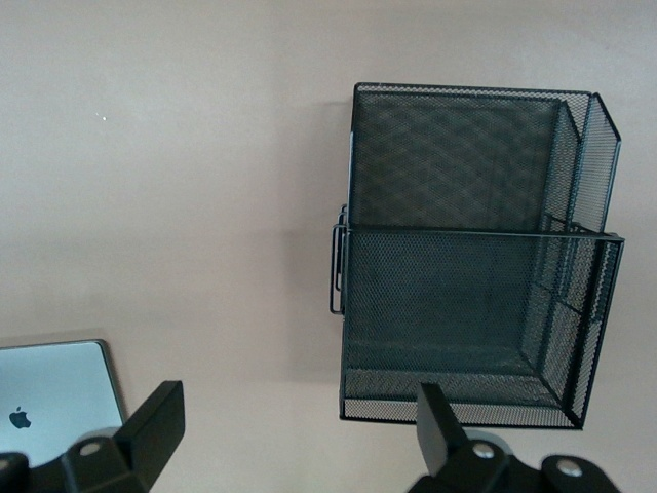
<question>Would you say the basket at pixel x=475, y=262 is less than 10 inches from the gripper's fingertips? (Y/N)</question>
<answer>N.</answer>
